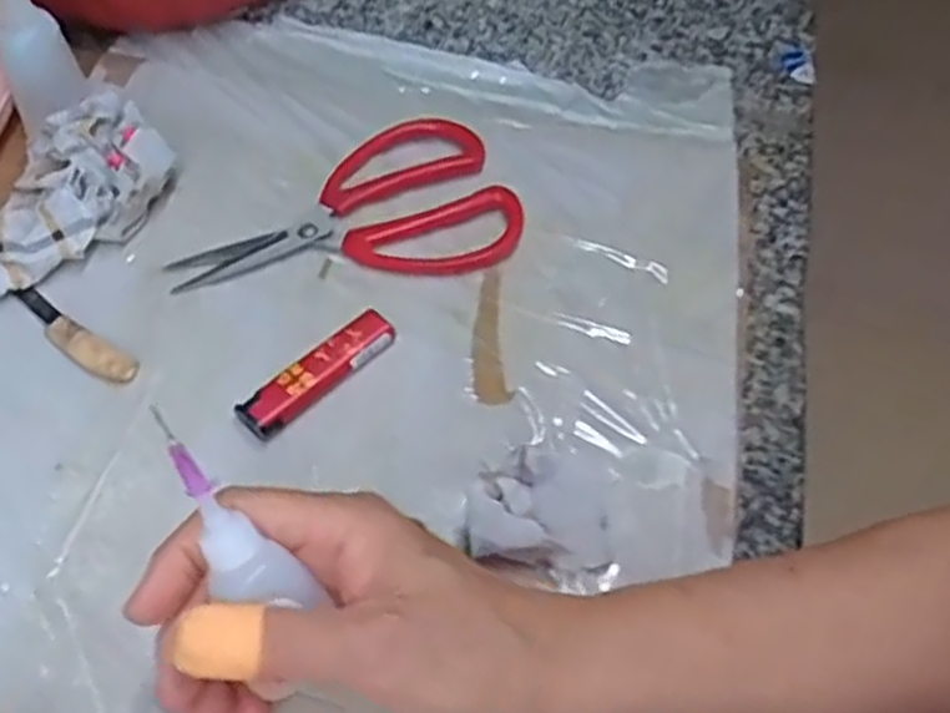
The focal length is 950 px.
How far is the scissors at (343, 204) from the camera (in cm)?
46.5
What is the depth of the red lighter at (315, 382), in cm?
40.8
